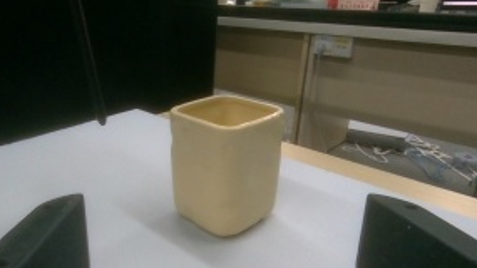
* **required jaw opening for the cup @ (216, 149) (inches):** 3.8
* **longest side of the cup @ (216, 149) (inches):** 5.5
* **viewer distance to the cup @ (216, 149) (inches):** 11.6
